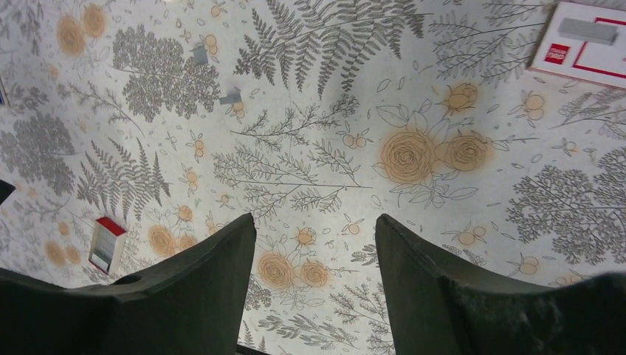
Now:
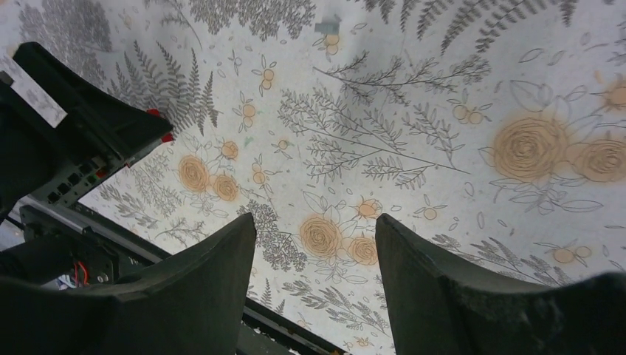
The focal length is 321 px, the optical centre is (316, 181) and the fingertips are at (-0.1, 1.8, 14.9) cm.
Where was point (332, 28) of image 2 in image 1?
[235, 98]
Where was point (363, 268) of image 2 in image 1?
[317, 290]
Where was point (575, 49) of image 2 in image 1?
[411, 74]
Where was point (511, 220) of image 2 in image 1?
[416, 219]
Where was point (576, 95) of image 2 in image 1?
[425, 108]
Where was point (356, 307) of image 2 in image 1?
[323, 328]
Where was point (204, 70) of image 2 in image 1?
[150, 152]
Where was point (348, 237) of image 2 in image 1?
[297, 266]
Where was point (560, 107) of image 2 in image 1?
[418, 119]
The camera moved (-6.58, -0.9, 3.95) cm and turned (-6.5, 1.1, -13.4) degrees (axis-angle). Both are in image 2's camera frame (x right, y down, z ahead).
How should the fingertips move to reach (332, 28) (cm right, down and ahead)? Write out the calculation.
Same point in image 1: (235, 98)
Lens distortion: small
With the camera's turn undone = (235, 98) rotated by (6.5, -1.1, 13.4) degrees = (252, 39)
Shift in x = 252 - 332 = -80 px
Pixels from centre = 252 - 316 = -64 px
Depth = (focal length * move right - pixels from centre * move ahead) / shift = (321 * (-6.58) - (-64) * 3.95) / (-80) = (-2112.18 - (-252.8)) / (-80) = -1859.38 / (-80) = 23.2 cm
Right of the camera = (x - centre x) * depth / focal length = (332 - 316) * 23.2 / 321 = 1.2 cm
Down from the camera = (y - centre y) * depth / focal length = (28 - 181) * 23.2 / 321 = -11.1 cm
From the fingertips = (right, down, depth) - fingertips = (1.2, -11.1, 23.2) - (-0.1, 1.8, 14.9) = (1.3, -12.9, 8.3) cm
Between the fingers? no
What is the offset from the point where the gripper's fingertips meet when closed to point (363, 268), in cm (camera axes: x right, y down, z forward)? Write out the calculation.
Same point in image 1: (317, 290)
Lens distortion: small
With the camera's turn undone = (317, 290) rotated by (6.5, -1.1, 13.4) degrees = (291, 248)
Shift in x = 291 - 363 = -72 px
Pixels from centre = 291 - 316 = -25 px
Depth = (focal length * move right - pixels from centre * move ahead) / shift = (321 * (-6.58) - (-25) * 3.95) / (-72) = (-2112.18 - (-98.75)) / (-72) = -2013.43 / (-72) = 28.0 cm
Right of the camera = (x - centre x) * depth / focal length = (363 - 316) * 28.0 / 321 = 4.1 cm
Down from the camera = (y - centre y) * depth / focal length = (268 - 181) * 28.0 / 321 = 7.6 cm
From the fingertips = (right, down, depth) - fingertips = (4.1, 7.6, 28.0) - (-0.1, 1.8, 14.9) = (4.2, 5.8, 13.1) cm
Between the fingers? no
